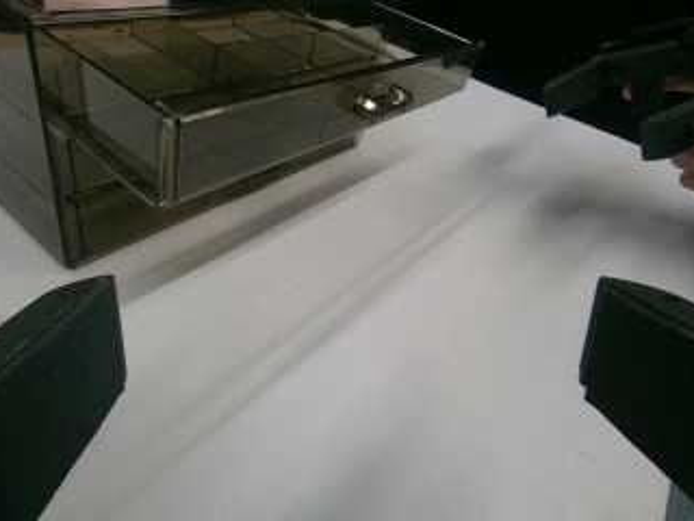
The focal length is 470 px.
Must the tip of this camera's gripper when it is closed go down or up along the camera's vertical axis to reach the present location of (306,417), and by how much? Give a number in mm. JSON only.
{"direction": "down", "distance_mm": 54}

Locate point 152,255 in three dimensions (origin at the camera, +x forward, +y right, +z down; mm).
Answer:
(228, -97, -3)

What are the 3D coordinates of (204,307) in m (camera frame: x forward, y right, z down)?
(0.212, -0.066, 0.021)

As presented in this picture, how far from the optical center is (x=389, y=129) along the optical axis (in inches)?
16.48

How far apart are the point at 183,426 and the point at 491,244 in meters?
0.223

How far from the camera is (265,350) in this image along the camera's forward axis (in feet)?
0.663

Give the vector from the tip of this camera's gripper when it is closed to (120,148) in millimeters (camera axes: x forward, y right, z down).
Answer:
(30, -73, -43)

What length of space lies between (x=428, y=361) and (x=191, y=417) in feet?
0.356

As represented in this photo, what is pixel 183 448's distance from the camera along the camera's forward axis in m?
0.161

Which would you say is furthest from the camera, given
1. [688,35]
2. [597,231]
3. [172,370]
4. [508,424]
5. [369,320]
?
[597,231]

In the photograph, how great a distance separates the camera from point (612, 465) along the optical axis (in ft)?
0.664

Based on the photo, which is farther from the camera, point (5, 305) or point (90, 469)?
point (5, 305)

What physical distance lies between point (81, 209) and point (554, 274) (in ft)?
0.877

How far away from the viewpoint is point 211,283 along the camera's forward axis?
224mm

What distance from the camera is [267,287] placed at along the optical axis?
232mm

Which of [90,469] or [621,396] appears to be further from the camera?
[90,469]

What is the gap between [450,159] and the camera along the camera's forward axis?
39.7cm

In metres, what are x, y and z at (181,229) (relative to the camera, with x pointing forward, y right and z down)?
(0.248, -0.090, -0.017)

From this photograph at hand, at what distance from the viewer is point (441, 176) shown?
0.369m

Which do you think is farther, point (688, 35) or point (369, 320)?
point (688, 35)

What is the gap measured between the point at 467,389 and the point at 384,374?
0.038 meters

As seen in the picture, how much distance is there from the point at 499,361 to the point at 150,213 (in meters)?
0.185

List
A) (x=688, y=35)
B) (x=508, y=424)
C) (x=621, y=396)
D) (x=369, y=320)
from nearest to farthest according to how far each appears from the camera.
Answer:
(x=621, y=396)
(x=508, y=424)
(x=369, y=320)
(x=688, y=35)

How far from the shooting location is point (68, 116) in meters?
0.156

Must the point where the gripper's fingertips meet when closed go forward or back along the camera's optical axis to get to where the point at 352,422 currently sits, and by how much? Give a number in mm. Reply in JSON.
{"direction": "forward", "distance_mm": 73}

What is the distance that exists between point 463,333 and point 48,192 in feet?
0.652

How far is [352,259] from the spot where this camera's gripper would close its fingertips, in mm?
152
